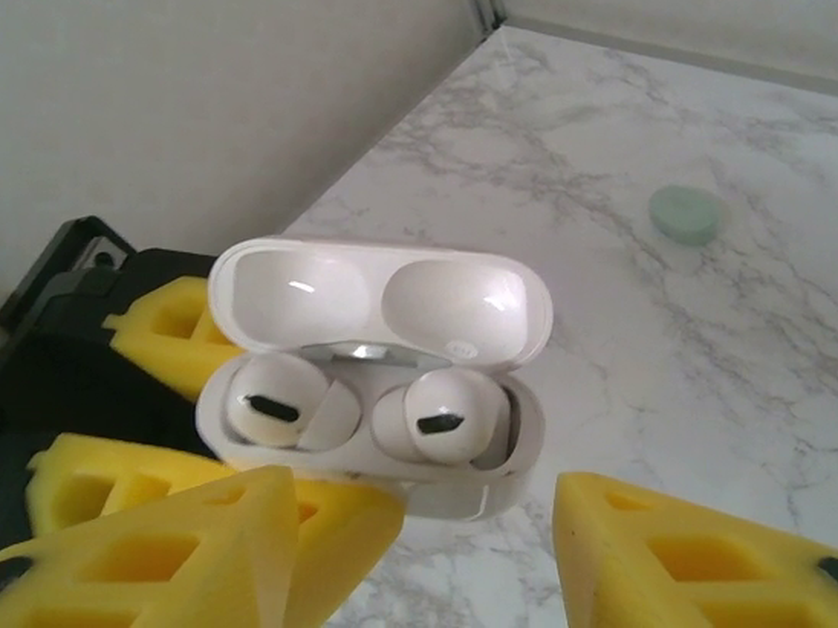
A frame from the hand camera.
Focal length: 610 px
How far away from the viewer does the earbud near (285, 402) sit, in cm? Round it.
Estimated at 10 centimetres.
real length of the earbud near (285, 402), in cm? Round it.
Roughly 2 centimetres.
